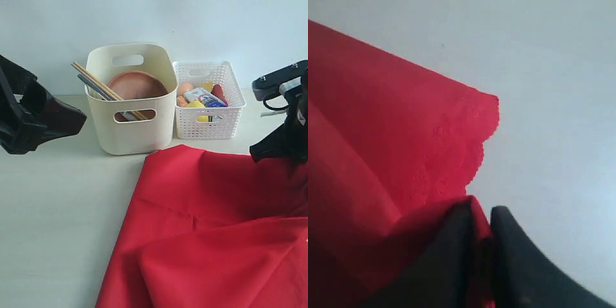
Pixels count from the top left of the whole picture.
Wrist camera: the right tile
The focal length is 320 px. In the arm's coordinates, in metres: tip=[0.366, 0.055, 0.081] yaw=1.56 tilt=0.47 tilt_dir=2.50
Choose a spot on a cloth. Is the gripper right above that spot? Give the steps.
Cloth: pixel (371, 141)
Spot straight below the gripper: (440, 196)
Error right in the image ≈ -0.041 m
Error up in the image ≈ 0.034 m
Image right, in the arm's axes = (cos(yaw), sin(yaw)) = (cos(1.56), sin(1.56)) = (0.011, 1.000)
Image up, in the arm's axes = (-sin(yaw), cos(yaw)) = (-1.000, 0.011)
Move = error right × image right + error up × image up = -0.041 × (0.011, 1.000) + 0.034 × (-1.000, 0.011) = (-0.034, -0.041) m
New position = tip + move = (0.366, 0.055) + (-0.034, -0.041) = (0.332, 0.014) m
Distance to move = √((-0.034)² + (-0.041)²) = 0.053 m
Lined up (within 0.02 m)? 0.053 ≥ 0.02, so no
